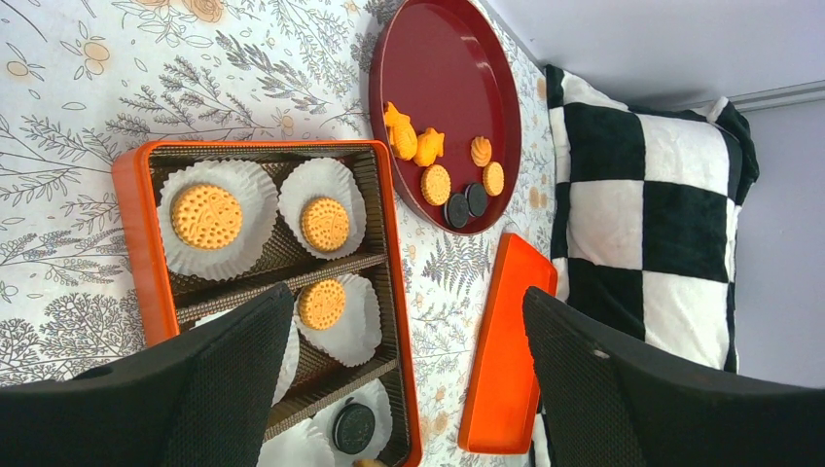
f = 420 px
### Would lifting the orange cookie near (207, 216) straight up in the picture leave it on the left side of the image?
yes

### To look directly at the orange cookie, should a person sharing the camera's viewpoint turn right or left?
left

